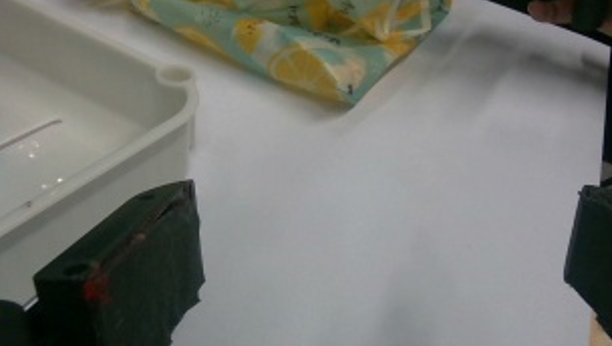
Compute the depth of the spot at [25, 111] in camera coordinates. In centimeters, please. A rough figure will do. 22
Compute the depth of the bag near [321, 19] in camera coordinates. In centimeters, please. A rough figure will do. 29
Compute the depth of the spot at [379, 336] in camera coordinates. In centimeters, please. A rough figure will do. 16
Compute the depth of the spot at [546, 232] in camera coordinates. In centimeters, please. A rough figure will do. 21
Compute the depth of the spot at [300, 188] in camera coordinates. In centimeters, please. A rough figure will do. 21
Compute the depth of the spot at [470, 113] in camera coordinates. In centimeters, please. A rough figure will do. 29
